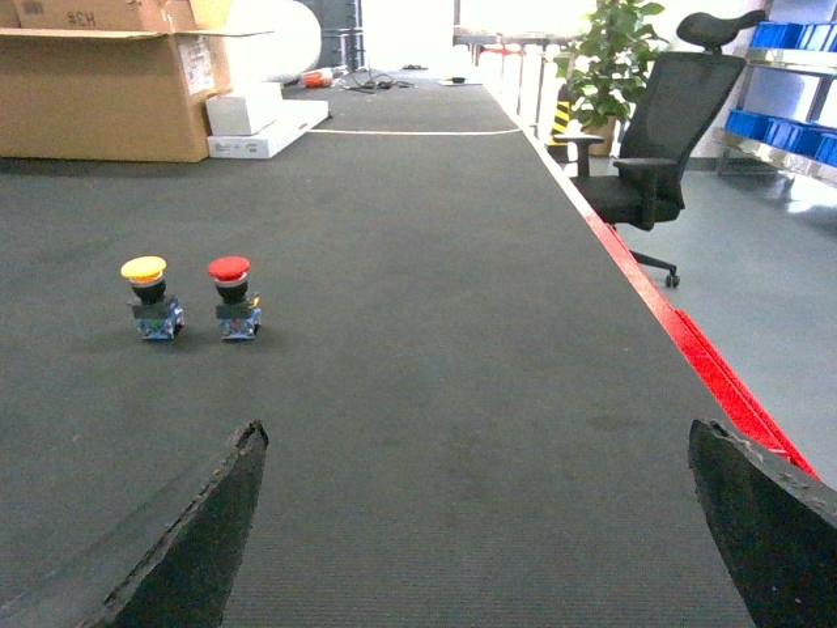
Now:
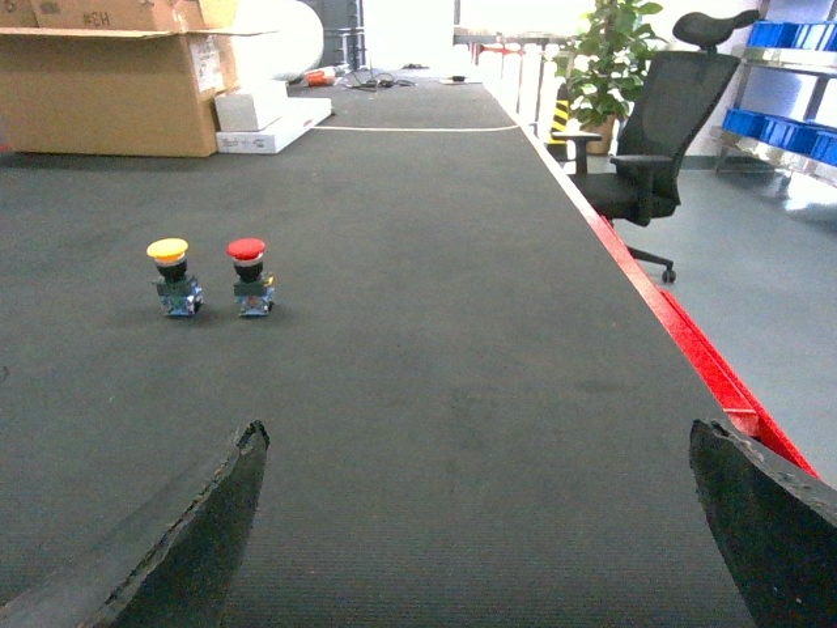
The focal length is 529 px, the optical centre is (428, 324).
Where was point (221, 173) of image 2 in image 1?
[212, 179]
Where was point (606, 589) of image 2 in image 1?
out of view
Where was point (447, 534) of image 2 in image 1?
[447, 605]
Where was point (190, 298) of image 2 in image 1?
[169, 321]
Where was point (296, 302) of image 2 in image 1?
[284, 324]
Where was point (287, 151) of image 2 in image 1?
[280, 156]
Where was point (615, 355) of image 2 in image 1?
[629, 384]
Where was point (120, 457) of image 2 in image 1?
[81, 509]
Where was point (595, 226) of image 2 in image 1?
[603, 238]
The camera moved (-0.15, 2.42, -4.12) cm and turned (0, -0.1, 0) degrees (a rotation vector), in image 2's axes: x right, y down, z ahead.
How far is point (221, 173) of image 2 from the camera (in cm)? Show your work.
Match in image 1: (212, 179)
Lens distortion: small
With the camera's turn undone = (212, 179) rotated by (0, 0.1, 0) degrees = (213, 179)
Shift in x = 213 - 221 = -8 px, too small to triangulate
Estimated depth ~ 105.6 cm
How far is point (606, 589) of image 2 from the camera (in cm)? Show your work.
Match in image 1: out of view, so can't triangulate
Estimated depth ~ 31.5 cm
